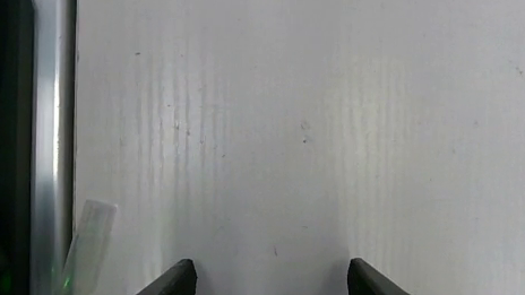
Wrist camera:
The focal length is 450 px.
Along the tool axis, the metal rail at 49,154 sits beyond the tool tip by 2.5 cm.
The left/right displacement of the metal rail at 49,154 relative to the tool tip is 7.3 cm to the left.
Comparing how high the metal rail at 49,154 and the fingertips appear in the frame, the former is higher.
